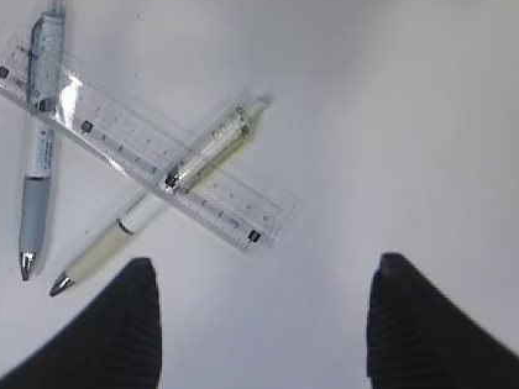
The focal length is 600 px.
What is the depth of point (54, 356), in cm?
8.2
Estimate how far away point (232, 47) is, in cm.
30.5
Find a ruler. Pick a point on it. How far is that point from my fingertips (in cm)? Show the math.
Where the fingertips would meet: at (259, 273), depth ~ 12.1 cm
Ruler: at (135, 141), depth ~ 31.3 cm
Ahead = object depth - fingertip depth = 31.3 - 12.1 = 19.2 cm
Right of the fingertips ~ -6.6 cm
Down from the fingertips ~ -2.8 cm
Total distance = sqrt(ahead**2 + right**2 + down**2) = sqrt(19.2**2 + (-6.6)**2 + (-2.8)**2) = 20.5 cm
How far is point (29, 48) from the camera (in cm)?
31.2
